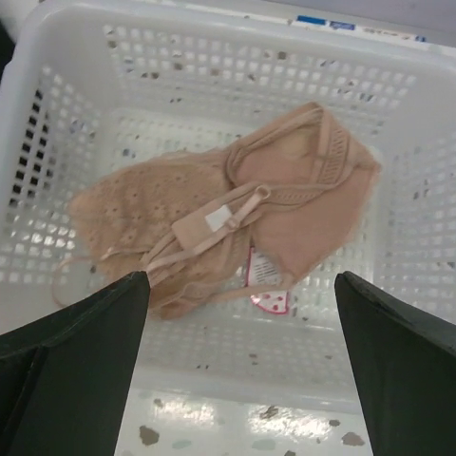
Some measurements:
### Let me know the length of the beige cloth. Reply in plain English.
Estimated 246 mm.

### Does the beige cloth fit in 200 mm of space side to side?
yes

### What's the depth of the white basket in this frame? Reply in plain English.
Roughly 338 mm.

